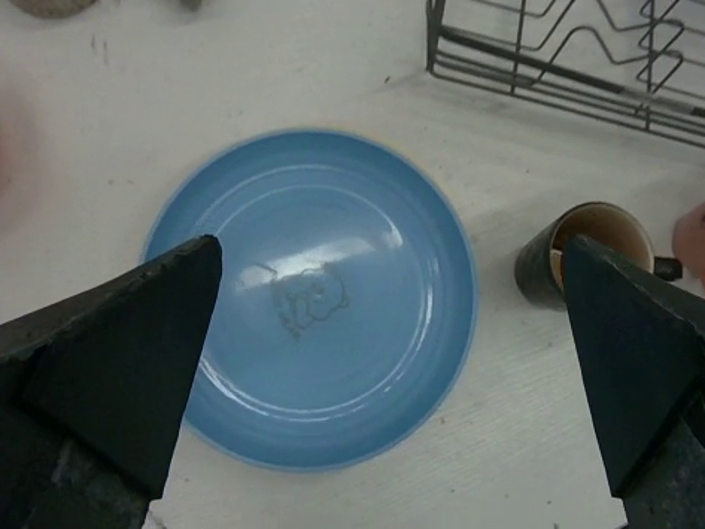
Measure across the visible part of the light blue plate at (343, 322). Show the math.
Physical size ≈ 19.9 cm
Opposite edges: (279, 132), (358, 461)
Size in the image = sqrt((358 - 279)^2 + (461 - 132)^2) = 338 px
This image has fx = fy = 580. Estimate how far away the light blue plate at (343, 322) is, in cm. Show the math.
Distance = focal length * physical size / size in the image = 580 * 19.9 / 338 = 34.1 cm
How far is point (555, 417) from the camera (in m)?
0.391
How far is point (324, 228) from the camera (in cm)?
37.4
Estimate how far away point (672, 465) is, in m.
0.093
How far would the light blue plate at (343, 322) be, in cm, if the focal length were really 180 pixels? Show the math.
Distance = focal length * physical size / size in the image = 180 * 19.9 / 338 = 10.6 cm
